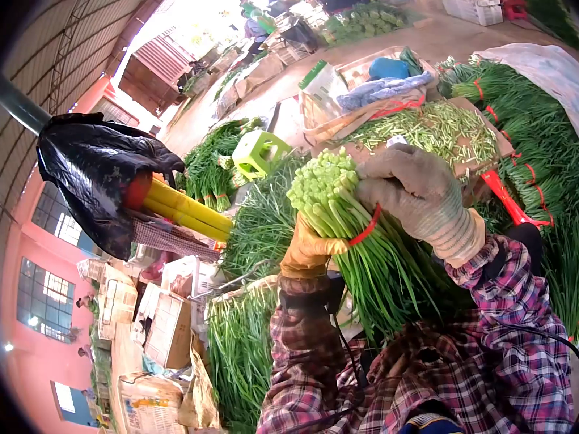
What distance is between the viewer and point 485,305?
0.550ft

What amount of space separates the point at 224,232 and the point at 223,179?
0.69 meters

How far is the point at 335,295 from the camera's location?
341 mm

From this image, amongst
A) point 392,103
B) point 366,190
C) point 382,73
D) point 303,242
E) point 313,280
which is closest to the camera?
point 366,190

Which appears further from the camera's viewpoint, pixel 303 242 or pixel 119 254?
pixel 119 254

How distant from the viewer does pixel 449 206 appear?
0.14 metres

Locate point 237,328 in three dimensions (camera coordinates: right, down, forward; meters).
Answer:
(-0.187, 0.388, 0.695)

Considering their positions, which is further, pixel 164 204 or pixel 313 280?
pixel 164 204

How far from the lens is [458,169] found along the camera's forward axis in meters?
0.51

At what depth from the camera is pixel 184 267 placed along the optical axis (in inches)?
50.85

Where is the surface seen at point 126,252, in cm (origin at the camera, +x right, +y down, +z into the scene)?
(-70.9, 14.7, 76.5)

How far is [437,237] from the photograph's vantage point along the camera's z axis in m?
0.16

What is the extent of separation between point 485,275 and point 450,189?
10.2 centimetres

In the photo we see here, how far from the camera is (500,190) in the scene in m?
0.42

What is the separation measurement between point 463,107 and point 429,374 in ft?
2.79

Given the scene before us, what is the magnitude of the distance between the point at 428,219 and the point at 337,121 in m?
0.81

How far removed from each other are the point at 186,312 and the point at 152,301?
233mm

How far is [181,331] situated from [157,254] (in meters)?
1.45

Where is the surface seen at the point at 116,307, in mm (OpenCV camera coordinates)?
(-1575, 797, 1422)

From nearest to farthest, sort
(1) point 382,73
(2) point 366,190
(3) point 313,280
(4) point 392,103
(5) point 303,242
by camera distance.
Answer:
(2) point 366,190 < (5) point 303,242 < (3) point 313,280 < (4) point 392,103 < (1) point 382,73

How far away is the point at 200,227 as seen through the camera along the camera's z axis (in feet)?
3.61

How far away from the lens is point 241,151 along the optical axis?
4.727 ft

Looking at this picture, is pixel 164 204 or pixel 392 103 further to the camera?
pixel 164 204
